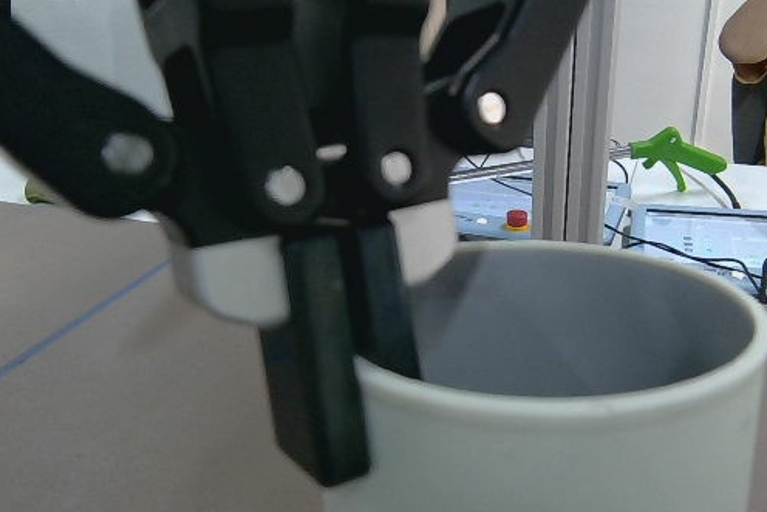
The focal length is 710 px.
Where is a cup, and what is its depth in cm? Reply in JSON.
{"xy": [566, 457], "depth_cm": 11.1}
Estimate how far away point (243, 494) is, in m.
0.441
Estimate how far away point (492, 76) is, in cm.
13.0
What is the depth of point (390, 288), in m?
0.127
